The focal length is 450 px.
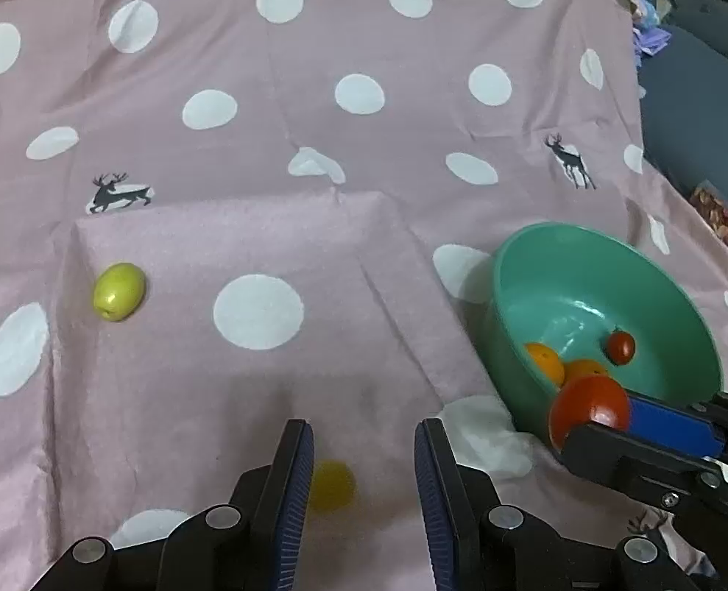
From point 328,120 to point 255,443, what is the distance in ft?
1.367

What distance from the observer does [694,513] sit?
9.2 centimetres

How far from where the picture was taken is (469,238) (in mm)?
433

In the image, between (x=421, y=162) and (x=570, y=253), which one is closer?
(x=570, y=253)

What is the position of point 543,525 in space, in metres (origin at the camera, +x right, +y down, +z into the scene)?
(0.034, 0.043, 0.073)

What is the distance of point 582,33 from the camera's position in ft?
1.914

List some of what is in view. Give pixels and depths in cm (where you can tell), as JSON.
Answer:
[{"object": "green fruit", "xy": [118, 290], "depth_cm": 28.7}, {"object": "tomato", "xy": [589, 408], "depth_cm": 12.9}, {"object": "blurred yellow-brown fruit", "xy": [330, 486]}, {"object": "pink dotted cloth", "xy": [237, 121], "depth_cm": 49.7}]

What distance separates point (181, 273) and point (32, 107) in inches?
14.49

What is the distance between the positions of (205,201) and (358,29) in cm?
39.1

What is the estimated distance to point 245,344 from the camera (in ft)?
1.023

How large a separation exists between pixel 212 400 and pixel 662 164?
31.85 inches

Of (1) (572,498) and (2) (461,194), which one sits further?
(2) (461,194)

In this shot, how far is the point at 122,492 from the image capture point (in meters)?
0.221

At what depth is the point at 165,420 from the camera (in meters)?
0.260

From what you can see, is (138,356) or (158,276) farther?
(158,276)

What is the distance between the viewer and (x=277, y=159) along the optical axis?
0.458m

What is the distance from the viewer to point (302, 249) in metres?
0.375

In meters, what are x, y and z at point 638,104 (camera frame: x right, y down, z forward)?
(0.486, -0.346, 0.646)
